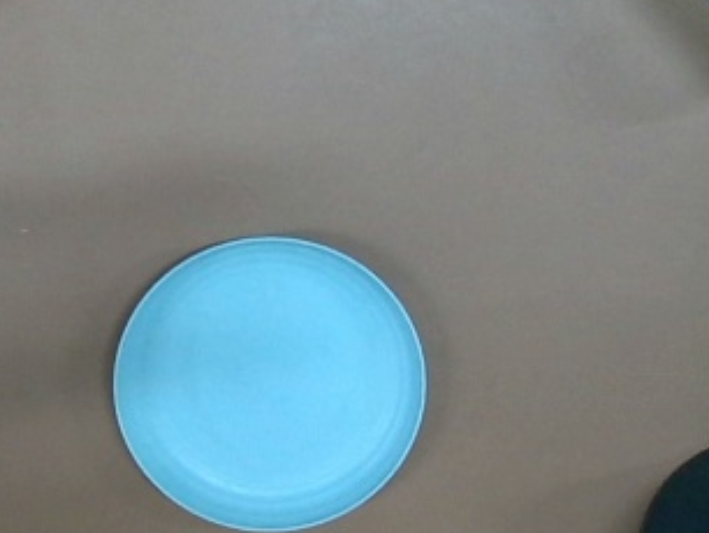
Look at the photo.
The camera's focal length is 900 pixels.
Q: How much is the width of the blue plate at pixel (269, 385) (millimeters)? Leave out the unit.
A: 204
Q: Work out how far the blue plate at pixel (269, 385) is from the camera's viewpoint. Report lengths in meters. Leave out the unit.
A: 0.593
